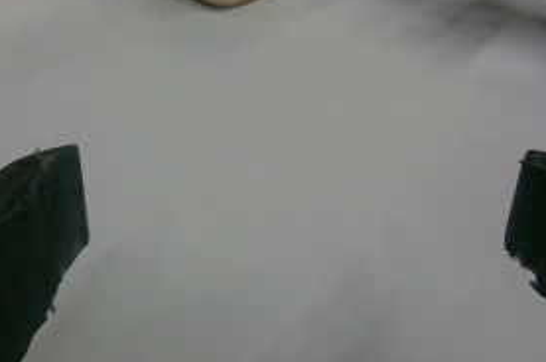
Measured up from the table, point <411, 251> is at 0 cm.
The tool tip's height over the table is 7 cm.
